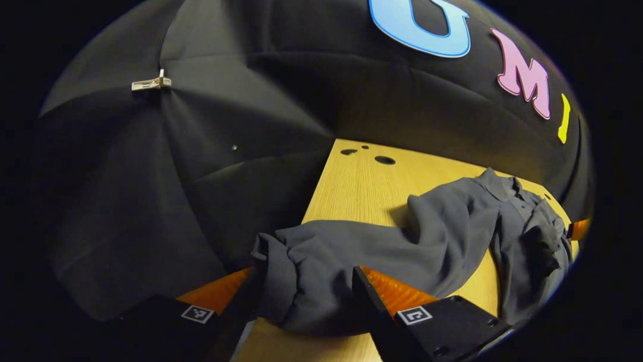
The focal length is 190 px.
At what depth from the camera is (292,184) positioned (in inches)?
20.63

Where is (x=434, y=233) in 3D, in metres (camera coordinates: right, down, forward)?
(0.132, 0.067, 0.184)

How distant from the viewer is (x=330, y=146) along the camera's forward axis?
53.6cm

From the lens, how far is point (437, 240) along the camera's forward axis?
0.579 ft

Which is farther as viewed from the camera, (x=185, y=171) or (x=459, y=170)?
(x=459, y=170)

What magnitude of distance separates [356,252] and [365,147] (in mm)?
386

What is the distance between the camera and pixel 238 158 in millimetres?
428

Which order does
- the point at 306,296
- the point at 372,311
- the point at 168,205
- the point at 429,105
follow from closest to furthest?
1. the point at 372,311
2. the point at 306,296
3. the point at 168,205
4. the point at 429,105

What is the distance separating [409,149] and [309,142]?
0.960ft

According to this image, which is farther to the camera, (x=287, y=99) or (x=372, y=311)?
(x=287, y=99)

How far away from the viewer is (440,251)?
15.9 centimetres

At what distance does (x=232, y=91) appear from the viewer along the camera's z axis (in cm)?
35.9

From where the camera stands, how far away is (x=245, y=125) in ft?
1.33

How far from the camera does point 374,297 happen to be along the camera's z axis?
0.09 meters

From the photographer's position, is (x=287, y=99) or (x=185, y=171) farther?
(x=287, y=99)

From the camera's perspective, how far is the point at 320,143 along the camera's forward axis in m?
0.52

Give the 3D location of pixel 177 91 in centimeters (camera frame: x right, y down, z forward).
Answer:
(-30.4, -22.6, 27.5)

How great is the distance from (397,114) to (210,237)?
2.036 ft

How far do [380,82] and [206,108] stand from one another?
411mm

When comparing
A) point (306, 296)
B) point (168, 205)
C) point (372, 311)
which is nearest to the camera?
point (372, 311)

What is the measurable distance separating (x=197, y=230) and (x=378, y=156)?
50.3 centimetres

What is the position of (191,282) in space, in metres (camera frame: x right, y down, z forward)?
(-0.351, 0.316, 0.360)

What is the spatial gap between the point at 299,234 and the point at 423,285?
13.9cm
